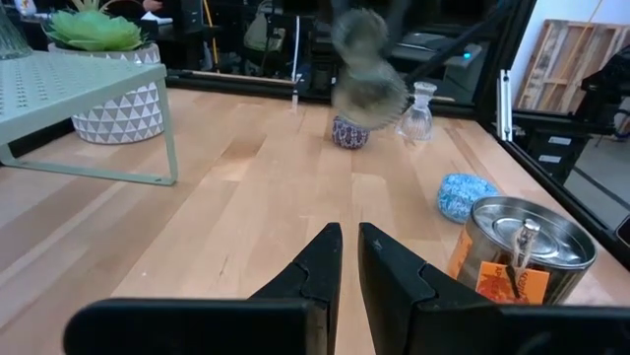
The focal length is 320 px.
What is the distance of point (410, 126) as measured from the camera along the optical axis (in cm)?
48.1

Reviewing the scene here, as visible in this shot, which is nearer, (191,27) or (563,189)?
(563,189)

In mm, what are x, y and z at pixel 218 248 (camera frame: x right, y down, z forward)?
(-95, 65, 304)

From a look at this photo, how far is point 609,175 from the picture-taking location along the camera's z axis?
2761mm

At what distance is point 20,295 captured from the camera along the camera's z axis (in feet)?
0.799

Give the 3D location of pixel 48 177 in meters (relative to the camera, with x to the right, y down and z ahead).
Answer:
(-0.327, -0.004, 0.383)

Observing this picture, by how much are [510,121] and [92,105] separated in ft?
2.264

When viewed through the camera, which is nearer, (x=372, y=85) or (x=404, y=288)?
(x=404, y=288)

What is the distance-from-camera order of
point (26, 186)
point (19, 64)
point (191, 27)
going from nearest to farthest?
point (19, 64) < point (26, 186) < point (191, 27)

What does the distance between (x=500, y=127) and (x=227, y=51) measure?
269.3 cm

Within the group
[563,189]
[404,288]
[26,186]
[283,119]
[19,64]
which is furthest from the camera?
[283,119]

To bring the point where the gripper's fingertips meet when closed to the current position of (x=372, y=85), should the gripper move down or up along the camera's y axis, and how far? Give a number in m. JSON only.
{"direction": "up", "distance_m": 0.090}

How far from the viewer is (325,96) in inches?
28.52

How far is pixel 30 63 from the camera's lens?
0.294m

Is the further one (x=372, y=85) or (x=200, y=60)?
(x=200, y=60)

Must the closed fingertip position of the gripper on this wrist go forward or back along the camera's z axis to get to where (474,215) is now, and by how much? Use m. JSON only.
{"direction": "forward", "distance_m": 0.119}

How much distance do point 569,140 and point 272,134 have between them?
2.194ft

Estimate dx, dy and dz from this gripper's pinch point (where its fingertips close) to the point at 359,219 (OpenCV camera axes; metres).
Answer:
(0.038, 0.025, 0.255)

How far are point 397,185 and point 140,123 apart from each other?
1.266 ft

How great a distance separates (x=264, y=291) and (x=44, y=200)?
1.326 feet

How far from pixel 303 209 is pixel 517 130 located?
1.989ft

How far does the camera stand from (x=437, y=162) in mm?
516

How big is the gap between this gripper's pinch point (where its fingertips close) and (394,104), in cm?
16.3

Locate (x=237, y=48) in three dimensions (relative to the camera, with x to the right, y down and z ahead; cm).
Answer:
(-72.8, -119.7, 288.1)

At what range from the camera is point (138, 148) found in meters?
0.467

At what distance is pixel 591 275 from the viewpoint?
31.8cm

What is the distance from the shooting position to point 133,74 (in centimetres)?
29.0
